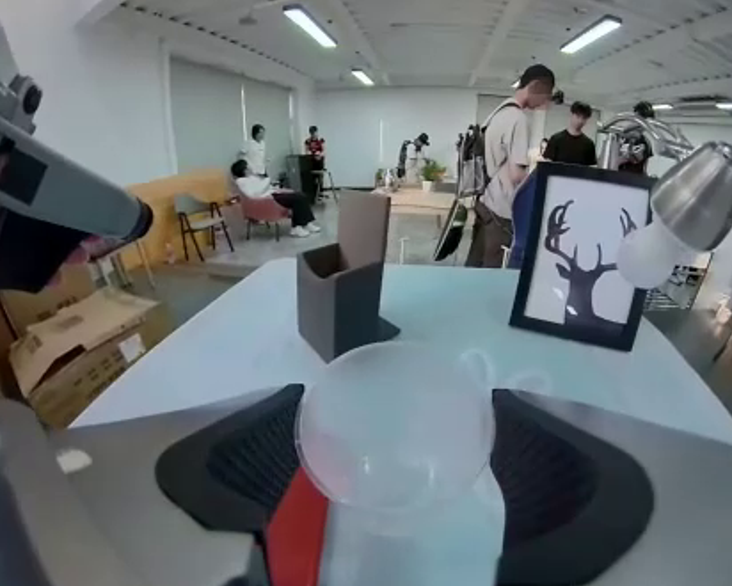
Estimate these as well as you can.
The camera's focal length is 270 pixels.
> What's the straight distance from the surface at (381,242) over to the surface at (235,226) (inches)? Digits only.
158.8
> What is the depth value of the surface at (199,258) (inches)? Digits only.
116.9
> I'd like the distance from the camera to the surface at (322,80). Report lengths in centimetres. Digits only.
438.4
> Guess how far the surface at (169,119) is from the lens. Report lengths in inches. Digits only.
102.0
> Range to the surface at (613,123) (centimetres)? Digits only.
18.2
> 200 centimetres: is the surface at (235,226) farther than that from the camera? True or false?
true
